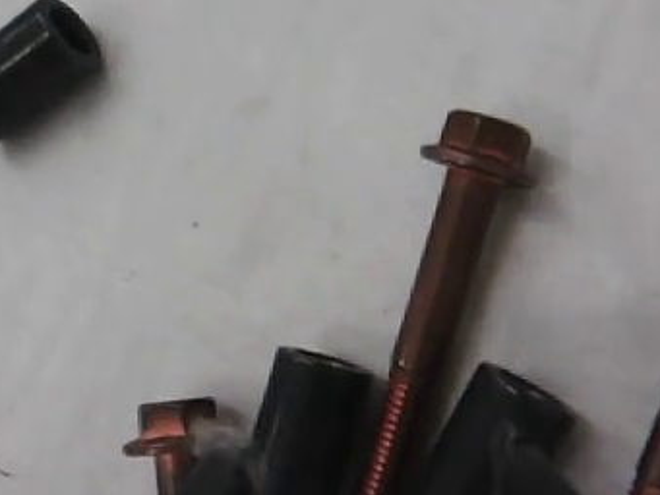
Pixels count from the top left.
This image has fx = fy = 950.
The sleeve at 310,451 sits 16.1 centimeters from the camera.
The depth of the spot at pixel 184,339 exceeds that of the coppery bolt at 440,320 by 3.3 centimeters.
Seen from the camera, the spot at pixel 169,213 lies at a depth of 20.1 centimeters.
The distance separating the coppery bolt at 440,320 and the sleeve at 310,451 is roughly 3.2 centimeters.
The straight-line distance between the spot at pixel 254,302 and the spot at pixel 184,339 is 1.8 centimeters.
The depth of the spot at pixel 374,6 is 18.8 centimeters.
